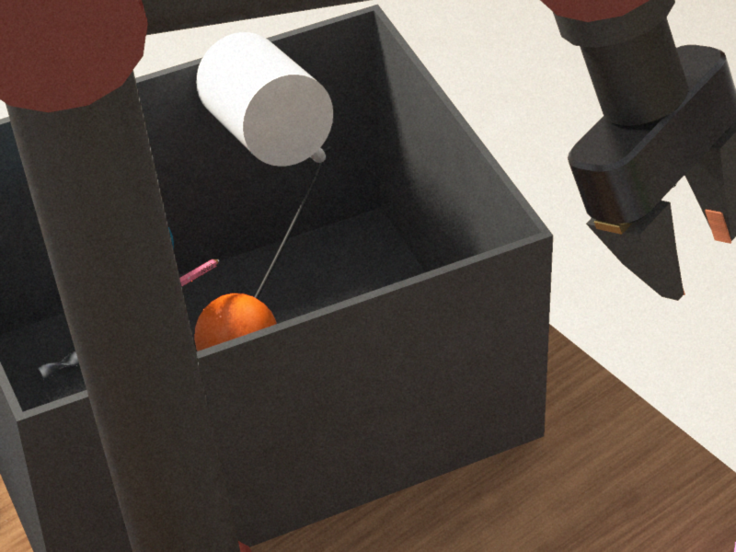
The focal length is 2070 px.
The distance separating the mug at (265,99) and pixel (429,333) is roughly 0.7 feet.
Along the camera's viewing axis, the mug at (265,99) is 5.1 feet out.
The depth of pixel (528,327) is 5.0 feet.
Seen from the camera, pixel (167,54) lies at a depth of 9.8 feet.
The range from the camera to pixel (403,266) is 5.8 feet.
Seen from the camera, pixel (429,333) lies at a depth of 4.9 feet.
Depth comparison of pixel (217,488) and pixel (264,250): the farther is pixel (264,250).
